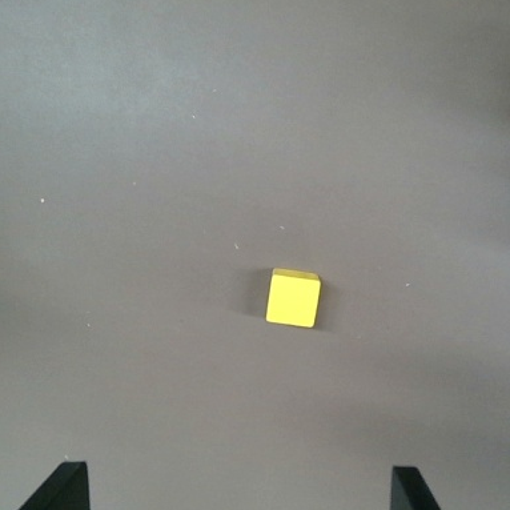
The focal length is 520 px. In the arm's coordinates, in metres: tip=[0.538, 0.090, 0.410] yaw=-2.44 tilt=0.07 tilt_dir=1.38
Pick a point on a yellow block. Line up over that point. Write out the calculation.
Yellow block: pixel (294, 289)
Going straight down, the gripper lands at: (283, 294)
Gap right in the picture ≈ 0.012 m
Gap up in the picture ≈ 0.005 m
Picture right, in the arm's axes = (cos(yaw), sin(yaw)) = (cos(-2.44), sin(-2.44)) = (-0.764, -0.645)
Picture up, in the arm's axes = (-sin(yaw), cos(yaw)) = (0.645, -0.764)
Move = gap right × picture right + gap up × picture up = 0.012 × (-0.764, -0.645) + 0.005 × (0.645, -0.764) = (-0.006, -0.012) m
Target = tip + move = (0.538, 0.090) + (-0.006, -0.012) = (0.532, 0.078) m
Distance to move = √((-0.006)² + (-0.012)²) = 0.013 m
Lined up already (within 0.02 m)? 0.013 < 0.02, so yes
